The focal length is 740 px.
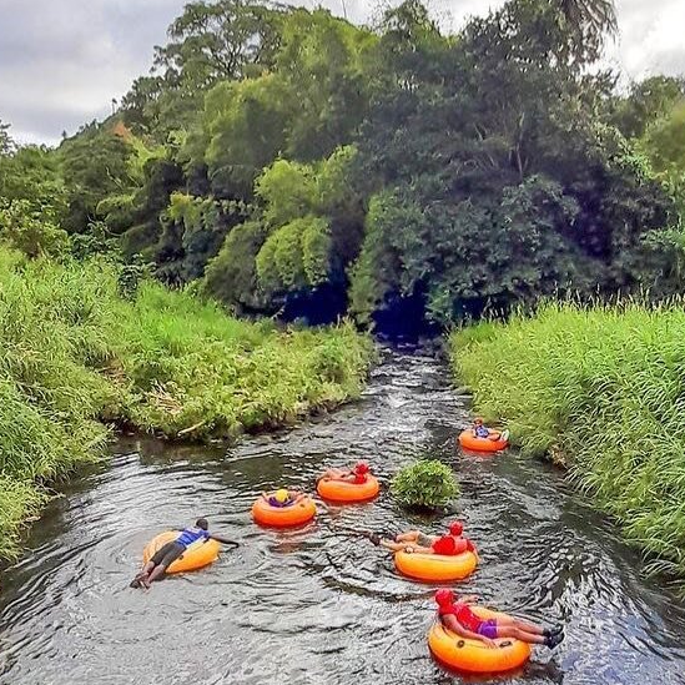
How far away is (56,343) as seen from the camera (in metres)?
11.1

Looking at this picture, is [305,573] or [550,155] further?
[550,155]

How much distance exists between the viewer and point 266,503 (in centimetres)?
821

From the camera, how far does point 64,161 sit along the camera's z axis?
36.0 metres

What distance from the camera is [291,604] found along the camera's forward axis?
21.1 feet

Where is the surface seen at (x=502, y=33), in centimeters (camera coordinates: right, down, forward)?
(429, -815, 2020)

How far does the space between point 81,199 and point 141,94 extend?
1505 centimetres

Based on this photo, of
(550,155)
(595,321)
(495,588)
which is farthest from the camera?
(550,155)

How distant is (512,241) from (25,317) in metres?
12.6

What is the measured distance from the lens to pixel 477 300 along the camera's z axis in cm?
2087

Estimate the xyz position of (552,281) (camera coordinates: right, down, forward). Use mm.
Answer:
(5588, -1596, 19528)

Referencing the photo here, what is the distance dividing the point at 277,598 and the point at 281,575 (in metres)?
0.45

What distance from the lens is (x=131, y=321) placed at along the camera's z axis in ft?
51.8

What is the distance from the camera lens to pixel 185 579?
271 inches

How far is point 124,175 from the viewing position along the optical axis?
3413 centimetres

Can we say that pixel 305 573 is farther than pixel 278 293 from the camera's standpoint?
No

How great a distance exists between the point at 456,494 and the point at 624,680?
382 cm

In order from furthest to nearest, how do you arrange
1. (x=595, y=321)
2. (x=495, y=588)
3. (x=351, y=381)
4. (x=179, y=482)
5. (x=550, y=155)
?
(x=550, y=155)
(x=351, y=381)
(x=595, y=321)
(x=179, y=482)
(x=495, y=588)

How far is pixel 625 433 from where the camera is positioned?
28.2 feet

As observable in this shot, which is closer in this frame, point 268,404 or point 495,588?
point 495,588

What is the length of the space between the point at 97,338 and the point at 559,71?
14089mm

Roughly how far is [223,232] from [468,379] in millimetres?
13544

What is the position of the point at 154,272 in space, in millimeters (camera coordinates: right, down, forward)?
(-6825, -2480, 28173)
